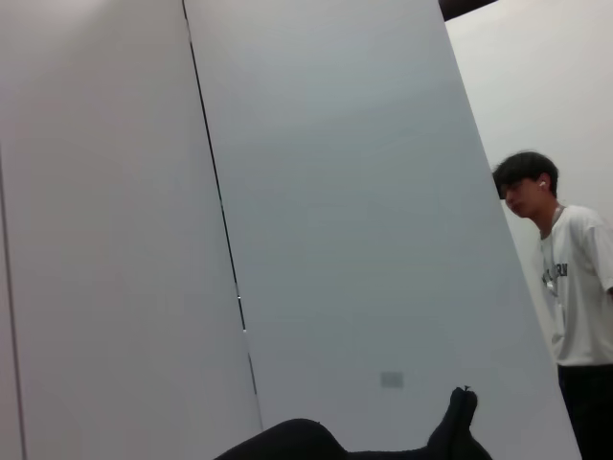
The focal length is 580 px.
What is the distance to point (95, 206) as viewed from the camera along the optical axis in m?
0.633

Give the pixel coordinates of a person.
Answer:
(564,287)

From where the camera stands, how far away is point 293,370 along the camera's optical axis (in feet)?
2.790

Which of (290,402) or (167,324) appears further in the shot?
(290,402)

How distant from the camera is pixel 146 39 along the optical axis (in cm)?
86.6

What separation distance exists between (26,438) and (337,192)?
56.3 centimetres

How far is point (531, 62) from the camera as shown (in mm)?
2133

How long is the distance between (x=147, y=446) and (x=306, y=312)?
1.091ft

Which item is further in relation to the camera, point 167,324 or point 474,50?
point 474,50

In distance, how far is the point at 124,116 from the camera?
2.437ft

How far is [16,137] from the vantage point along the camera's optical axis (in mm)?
554

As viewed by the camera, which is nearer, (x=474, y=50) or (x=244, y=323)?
(x=244, y=323)

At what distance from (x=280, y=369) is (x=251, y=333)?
68 millimetres

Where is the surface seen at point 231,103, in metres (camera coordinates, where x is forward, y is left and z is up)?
(0.979, 0.115, 0.217)

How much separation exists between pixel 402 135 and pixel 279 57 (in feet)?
0.830

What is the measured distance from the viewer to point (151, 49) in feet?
2.872

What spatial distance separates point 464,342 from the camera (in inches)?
32.08

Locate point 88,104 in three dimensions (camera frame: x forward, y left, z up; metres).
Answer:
(0.678, 0.244, 0.147)
